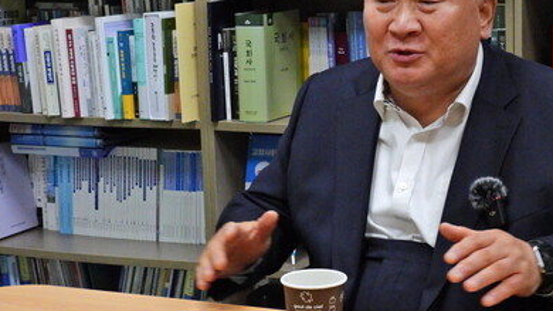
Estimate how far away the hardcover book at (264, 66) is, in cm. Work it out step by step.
Edges: (267, 12), (270, 121)
Actual span ~ 27.4 cm
Span in the image = sqrt((270 - 267)**2 + (121 - 12)**2) = 109 px
Focal length ~ 1230 px
Distance = focal length * actual span / span in the image = 1230 * 27.4 / 109 = 309.2 cm
